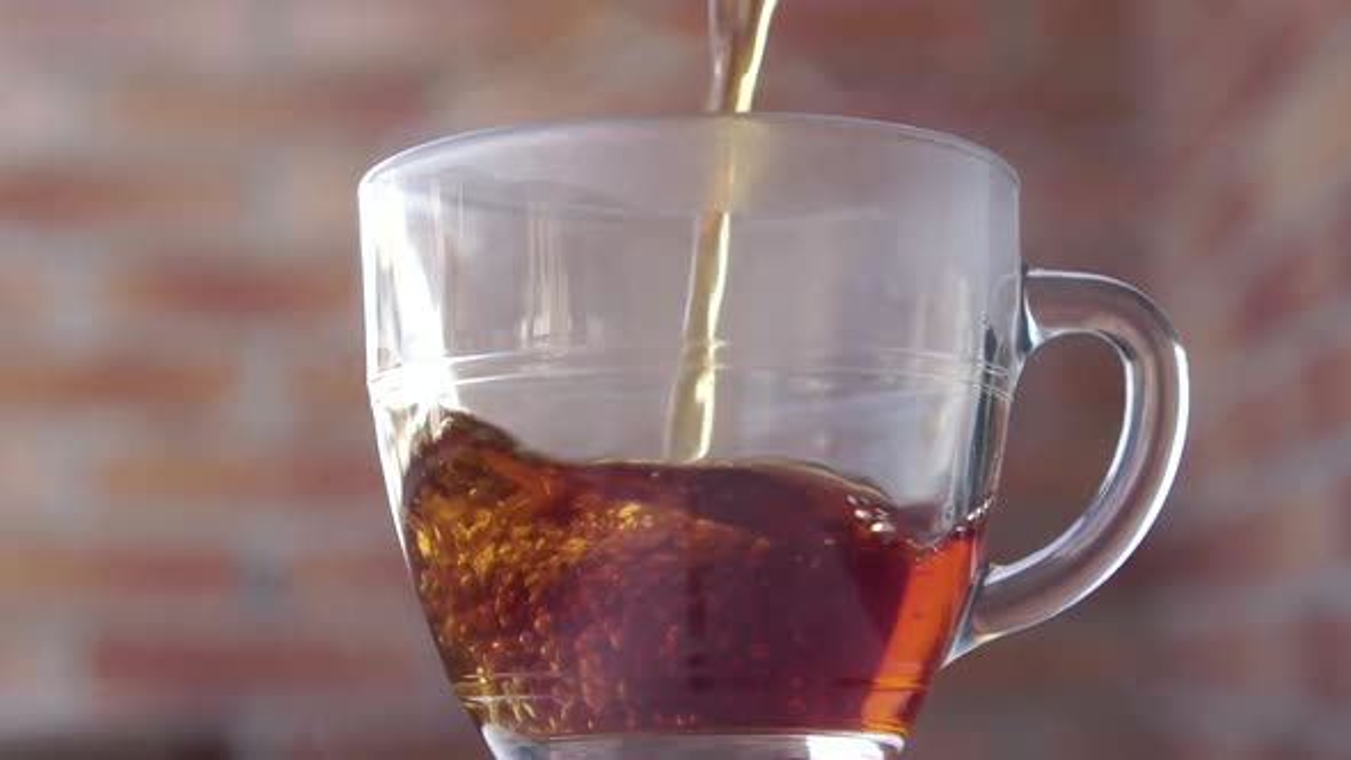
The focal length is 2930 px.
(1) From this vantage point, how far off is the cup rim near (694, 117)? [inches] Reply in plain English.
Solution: It's 14.2in away.
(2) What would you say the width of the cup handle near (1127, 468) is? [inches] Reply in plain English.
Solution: Approximately 1.0in.
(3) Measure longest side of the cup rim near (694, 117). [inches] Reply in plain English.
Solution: close to 3.2in
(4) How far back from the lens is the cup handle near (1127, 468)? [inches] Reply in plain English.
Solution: 15.4in.
